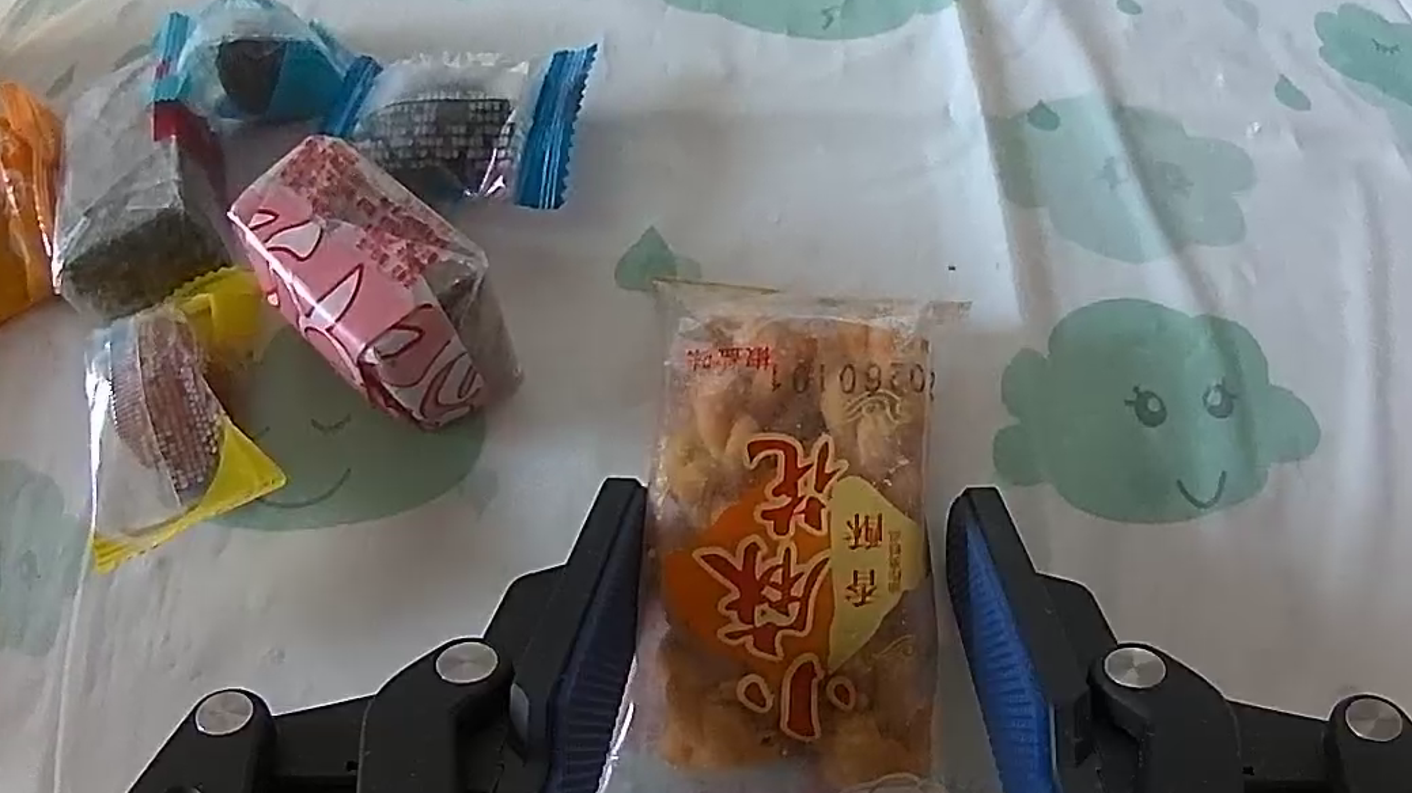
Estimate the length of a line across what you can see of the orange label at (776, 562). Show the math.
Physical span ~ 2.6 cm
Opposite edges: (715, 519), (875, 632)
Apparent span = sqrt((875 - 715)**2 + (632 - 519)**2) = 196 px
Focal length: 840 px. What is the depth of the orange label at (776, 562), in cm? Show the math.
Depth = focal length * physical span / apparent span = 840 * 2.6 / 196 = 11.1 cm
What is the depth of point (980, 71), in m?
0.185
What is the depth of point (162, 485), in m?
0.105
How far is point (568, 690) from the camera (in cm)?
7.5
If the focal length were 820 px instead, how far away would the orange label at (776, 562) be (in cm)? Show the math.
Depth = focal length * physical span / apparent span = 820 * 2.6 / 196 = 10.9 cm
